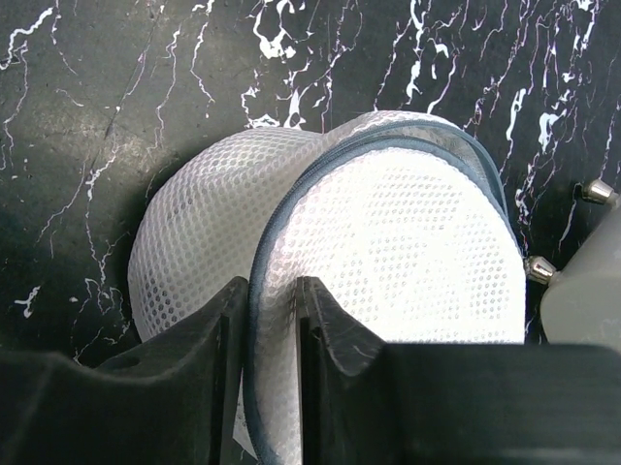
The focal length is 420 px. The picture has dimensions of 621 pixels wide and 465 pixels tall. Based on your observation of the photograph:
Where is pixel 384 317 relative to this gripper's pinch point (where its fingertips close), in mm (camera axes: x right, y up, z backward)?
(44, -16, -22)

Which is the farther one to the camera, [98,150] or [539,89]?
[539,89]

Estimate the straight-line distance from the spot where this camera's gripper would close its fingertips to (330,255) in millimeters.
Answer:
25

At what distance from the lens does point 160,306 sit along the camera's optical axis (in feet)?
0.608

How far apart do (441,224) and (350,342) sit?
110 millimetres

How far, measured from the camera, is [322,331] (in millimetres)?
92

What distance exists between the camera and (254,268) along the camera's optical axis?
0.143 m

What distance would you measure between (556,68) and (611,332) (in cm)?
25.4

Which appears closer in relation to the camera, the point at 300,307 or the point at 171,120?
the point at 300,307

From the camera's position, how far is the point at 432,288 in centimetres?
18.2

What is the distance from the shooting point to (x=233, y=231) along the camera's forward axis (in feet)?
0.567

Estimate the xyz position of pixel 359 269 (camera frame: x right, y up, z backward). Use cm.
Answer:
(1.9, -1.4, -16.3)

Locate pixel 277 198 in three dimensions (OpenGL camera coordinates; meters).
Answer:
(-0.013, 0.014, -0.167)

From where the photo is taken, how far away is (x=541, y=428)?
31 mm

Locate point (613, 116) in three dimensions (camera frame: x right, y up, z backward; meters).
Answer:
(0.346, 0.132, -0.491)

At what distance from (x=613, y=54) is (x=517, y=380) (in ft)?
1.921

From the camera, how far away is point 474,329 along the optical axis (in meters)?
0.195

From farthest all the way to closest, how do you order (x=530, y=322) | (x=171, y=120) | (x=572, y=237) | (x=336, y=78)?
1. (x=572, y=237)
2. (x=530, y=322)
3. (x=336, y=78)
4. (x=171, y=120)

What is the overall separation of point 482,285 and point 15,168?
0.737 ft

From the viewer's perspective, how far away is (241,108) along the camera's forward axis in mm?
248

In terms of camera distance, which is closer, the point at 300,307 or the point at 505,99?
the point at 300,307

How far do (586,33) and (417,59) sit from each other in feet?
0.822

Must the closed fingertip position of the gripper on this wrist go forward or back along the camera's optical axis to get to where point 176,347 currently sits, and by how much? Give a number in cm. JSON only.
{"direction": "back", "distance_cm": 6.8}

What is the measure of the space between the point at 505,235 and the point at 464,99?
0.633ft

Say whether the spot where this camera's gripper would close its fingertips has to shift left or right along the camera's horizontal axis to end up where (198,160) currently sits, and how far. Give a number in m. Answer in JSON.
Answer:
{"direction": "left", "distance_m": 0.039}

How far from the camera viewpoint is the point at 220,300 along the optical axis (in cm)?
11.4

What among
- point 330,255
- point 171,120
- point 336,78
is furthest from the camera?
point 336,78
